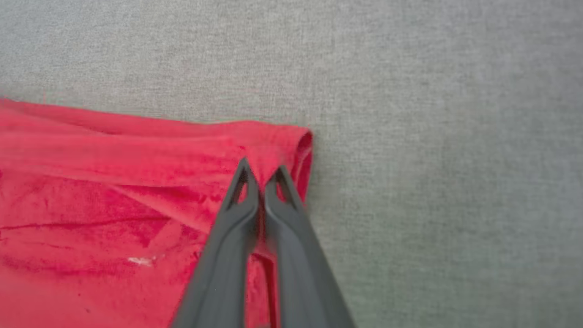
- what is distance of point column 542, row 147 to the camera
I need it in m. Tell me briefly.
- Looking through the camera, point column 542, row 147 is about 0.140 meters away.
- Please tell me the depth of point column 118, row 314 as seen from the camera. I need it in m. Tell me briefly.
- In camera coordinates, point column 118, row 314 has a depth of 0.159 meters.
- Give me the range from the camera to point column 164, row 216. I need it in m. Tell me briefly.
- In this image, the depth of point column 164, row 216 is roughly 0.165 meters.
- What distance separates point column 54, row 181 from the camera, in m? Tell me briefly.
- The estimated depth of point column 54, row 181 from the camera is 0.189 meters.
